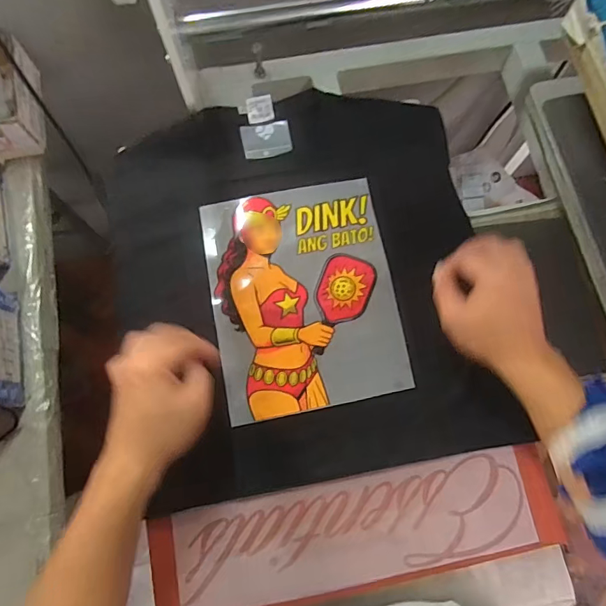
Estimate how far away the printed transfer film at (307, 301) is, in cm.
48.5
